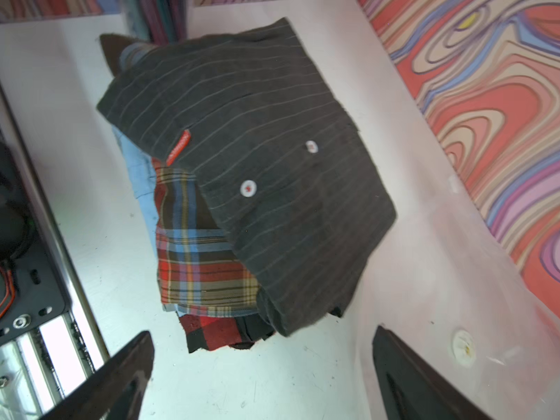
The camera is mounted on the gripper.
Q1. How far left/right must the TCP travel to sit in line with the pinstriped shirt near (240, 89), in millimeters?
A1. 26 mm left

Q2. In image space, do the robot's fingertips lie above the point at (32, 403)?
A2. yes

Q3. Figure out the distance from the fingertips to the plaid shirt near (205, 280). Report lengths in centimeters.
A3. 14 cm

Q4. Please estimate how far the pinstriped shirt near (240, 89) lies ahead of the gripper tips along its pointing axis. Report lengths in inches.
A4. 6 in

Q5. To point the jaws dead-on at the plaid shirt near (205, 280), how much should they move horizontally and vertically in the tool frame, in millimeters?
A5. 60 mm left; 64 mm down

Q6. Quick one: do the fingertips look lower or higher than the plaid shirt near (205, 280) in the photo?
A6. lower

